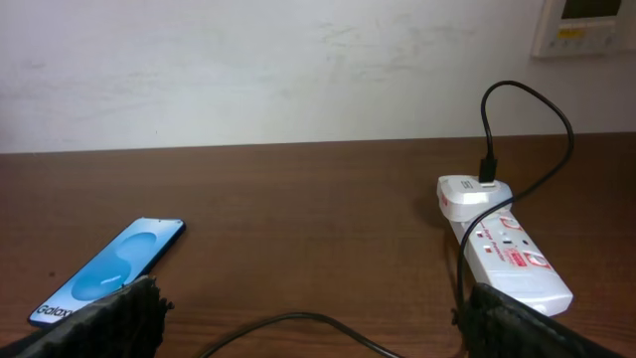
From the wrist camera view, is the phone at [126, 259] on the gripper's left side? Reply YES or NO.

YES

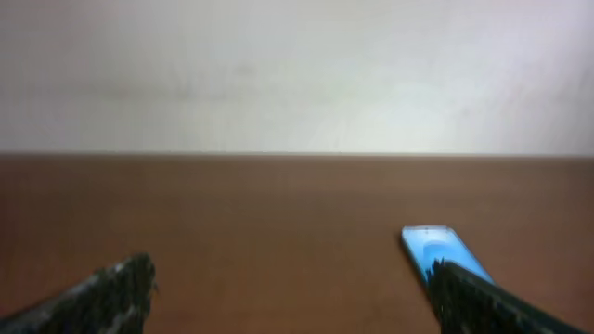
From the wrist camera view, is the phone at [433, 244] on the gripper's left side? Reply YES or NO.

NO

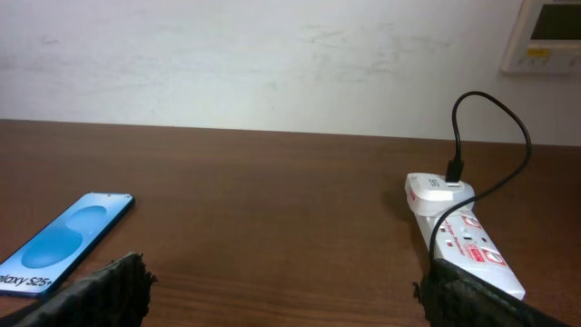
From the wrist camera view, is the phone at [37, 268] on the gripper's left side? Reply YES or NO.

YES

